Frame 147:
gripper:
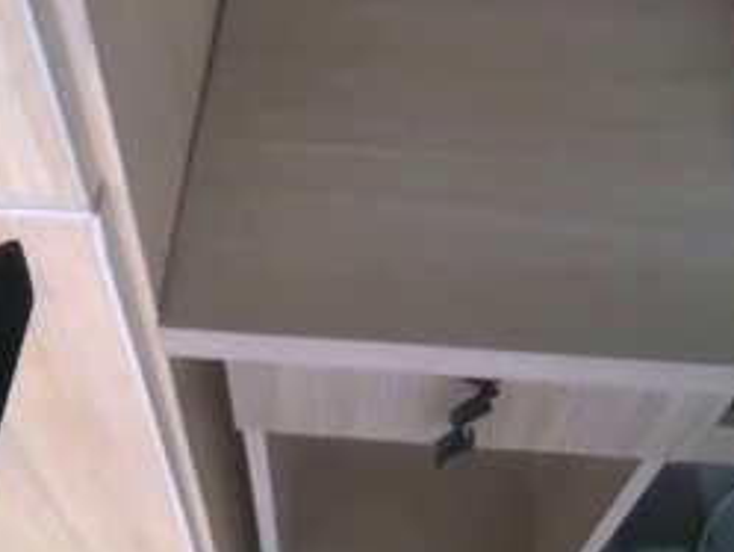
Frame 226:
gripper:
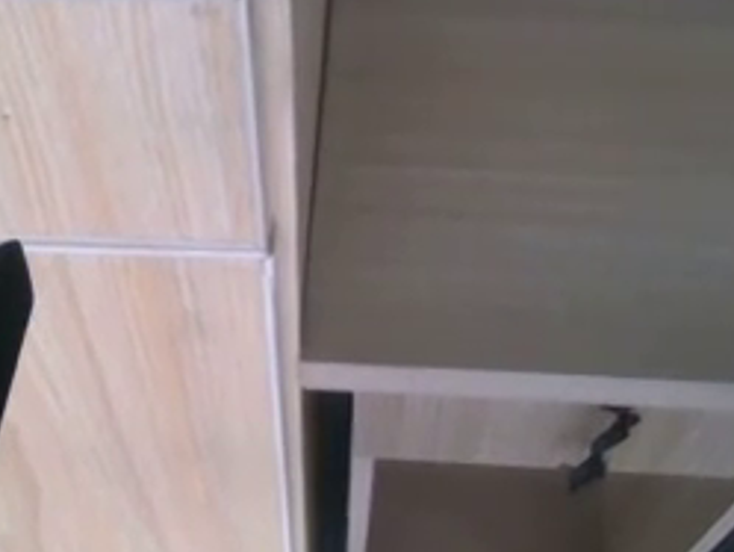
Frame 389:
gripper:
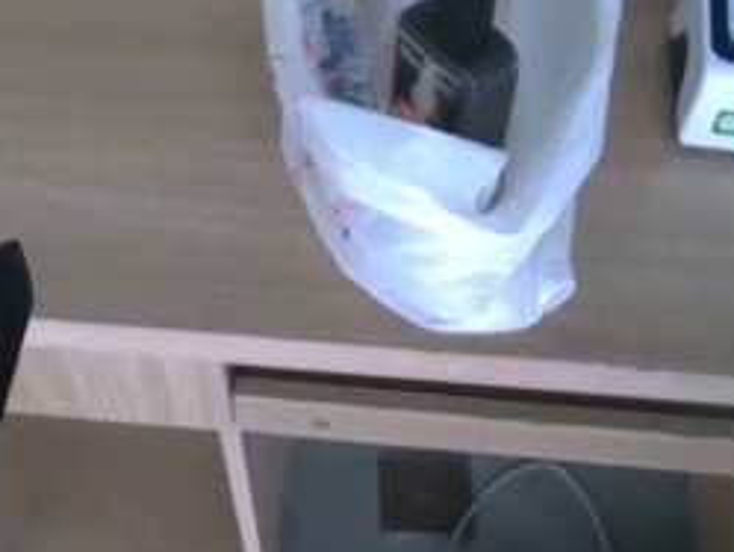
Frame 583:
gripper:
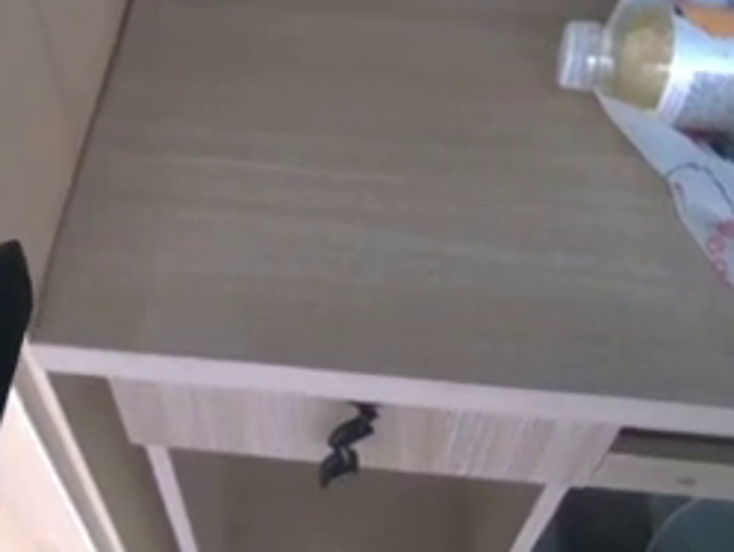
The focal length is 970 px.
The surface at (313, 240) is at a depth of 54.7 centimetres.
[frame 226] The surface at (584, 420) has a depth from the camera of 56.2 centimetres.
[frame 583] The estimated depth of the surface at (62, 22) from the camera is 51.9 centimetres.
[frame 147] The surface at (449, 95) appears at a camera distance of 62.1 centimetres.
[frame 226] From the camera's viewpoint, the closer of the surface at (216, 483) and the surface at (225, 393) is the surface at (225, 393).
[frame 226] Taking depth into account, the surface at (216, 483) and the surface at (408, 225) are 19.7 centimetres apart.
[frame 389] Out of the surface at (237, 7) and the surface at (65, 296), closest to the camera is the surface at (65, 296).
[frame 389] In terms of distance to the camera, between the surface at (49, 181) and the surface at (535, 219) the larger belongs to the surface at (49, 181).
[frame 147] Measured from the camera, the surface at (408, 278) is 53.7 centimetres away.
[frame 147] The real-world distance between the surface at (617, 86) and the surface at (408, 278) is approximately 20.4 centimetres.
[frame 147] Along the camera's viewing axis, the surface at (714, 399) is 57.7 centimetres out.
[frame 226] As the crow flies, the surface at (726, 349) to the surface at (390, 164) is 21.0 centimetres.
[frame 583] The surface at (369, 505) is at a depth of 109.1 centimetres.
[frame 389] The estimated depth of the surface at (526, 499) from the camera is 122.6 centimetres.
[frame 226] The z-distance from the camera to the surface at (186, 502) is 62.8 centimetres.
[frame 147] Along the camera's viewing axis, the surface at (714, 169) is 59.6 centimetres out.
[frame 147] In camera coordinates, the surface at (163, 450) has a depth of 60.3 centimetres.
